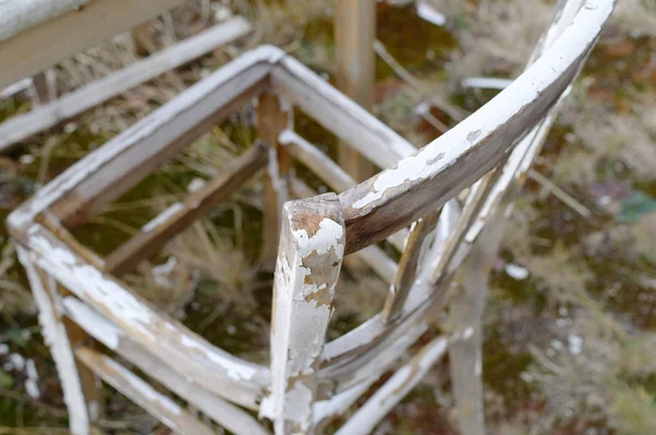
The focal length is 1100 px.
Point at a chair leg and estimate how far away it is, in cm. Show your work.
Pixel: (274, 172)
Edges: (272, 95), (272, 268)
Size in the image = 268 - 95 = 173 px
Actual size ≈ 25.4 cm
Distance = focal length × actual size / size in the image = 1100 × 25.4 / 173 = 161.5 cm
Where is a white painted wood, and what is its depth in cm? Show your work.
Pixel: (148, 142)
Edges: (12, 234), (283, 53)
Size in the image = √((283 - 12)² + (234 - 53)²) = 326 px
Actual size ≈ 38.9 cm
Distance = focal length × actual size / size in the image = 1100 × 38.9 / 326 = 131.3 cm
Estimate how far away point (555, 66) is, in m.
0.860
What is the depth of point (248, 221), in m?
2.026
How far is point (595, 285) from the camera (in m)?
1.890
